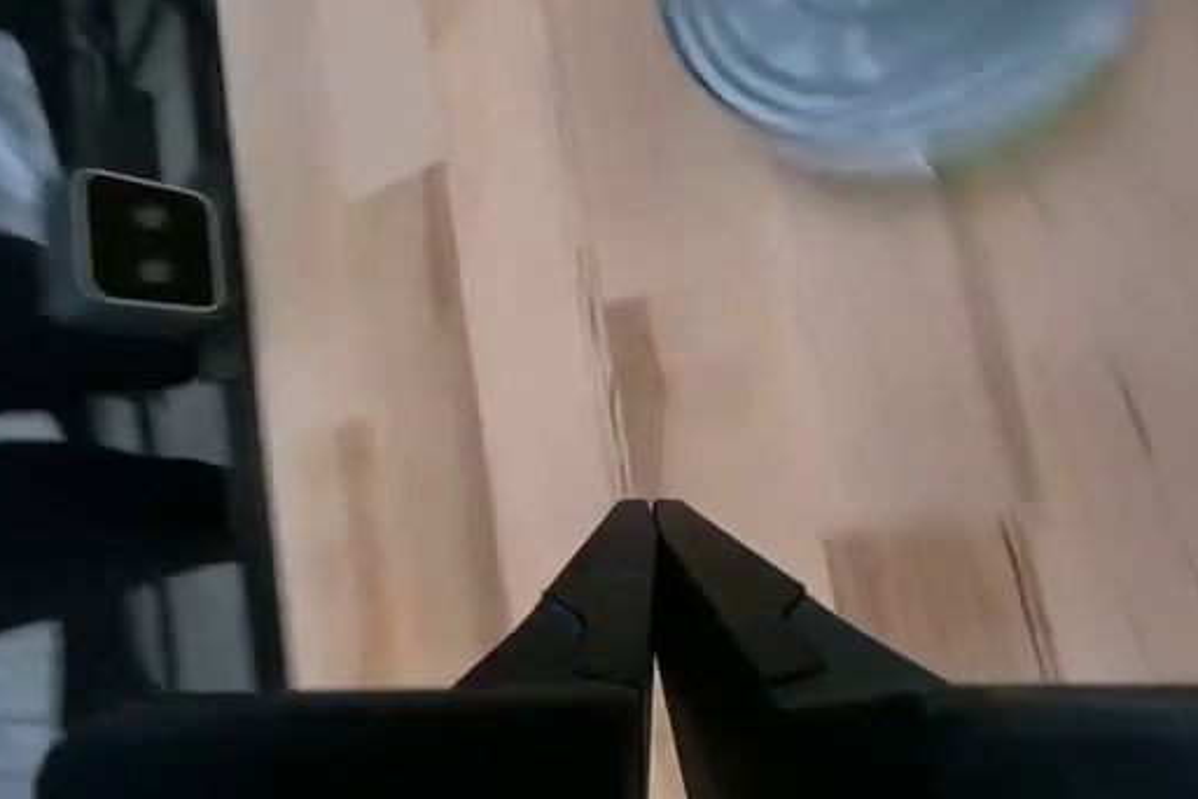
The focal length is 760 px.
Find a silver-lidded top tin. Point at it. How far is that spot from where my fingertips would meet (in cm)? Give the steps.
Where the fingertips would meet: pixel (661, 530), depth ≈ 10.9 cm
Silver-lidded top tin: pixel (886, 71), depth ≈ 16.1 cm
Forward = object depth - fingertip depth = 16.1 - 10.9 = 5.2 cm
Right of the fingertips ≈ 5.3 cm
Down from the fingertips ≈ -8.9 cm
Distance = √(forward² + right² + down²) = √(5.2² + 5.3² + (-8.9)²) = 11.6 cm
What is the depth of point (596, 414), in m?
0.20
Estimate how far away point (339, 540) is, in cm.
24.1
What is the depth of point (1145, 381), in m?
0.14
